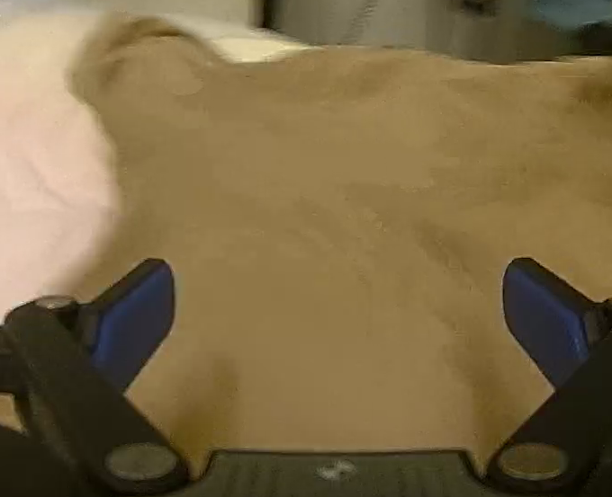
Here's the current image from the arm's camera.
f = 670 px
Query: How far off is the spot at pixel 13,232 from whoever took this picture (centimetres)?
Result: Around 30.3 cm.
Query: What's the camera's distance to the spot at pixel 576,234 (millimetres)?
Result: The depth is 281 mm.
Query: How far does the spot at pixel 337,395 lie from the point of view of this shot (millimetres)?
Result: Approximately 229 mm.
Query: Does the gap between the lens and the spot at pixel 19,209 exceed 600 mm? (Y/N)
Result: N
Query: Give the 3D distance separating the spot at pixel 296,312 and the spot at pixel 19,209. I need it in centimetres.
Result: Estimated: 15.5 cm.
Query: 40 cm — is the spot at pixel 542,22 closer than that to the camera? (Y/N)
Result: N
